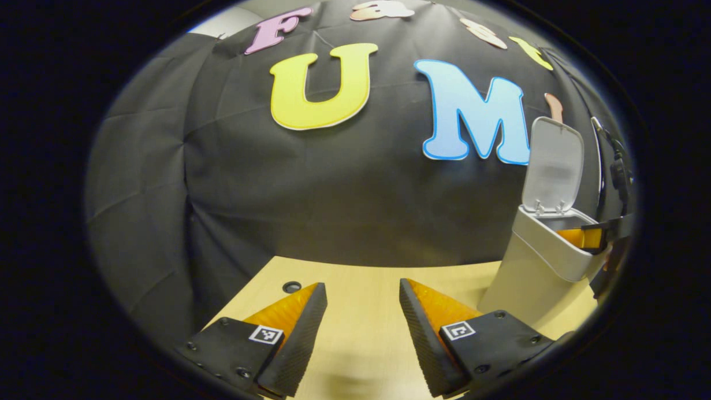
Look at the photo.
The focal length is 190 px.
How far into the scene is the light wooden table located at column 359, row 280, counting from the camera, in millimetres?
Looks like 519 mm.
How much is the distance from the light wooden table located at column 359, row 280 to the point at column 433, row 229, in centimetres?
~28.2 cm
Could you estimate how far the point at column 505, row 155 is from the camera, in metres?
Depth: 0.386 m.
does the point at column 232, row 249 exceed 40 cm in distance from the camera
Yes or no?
Yes
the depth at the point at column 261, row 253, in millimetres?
629 mm, roughly.
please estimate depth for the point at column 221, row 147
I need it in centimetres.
51.0 cm or so.
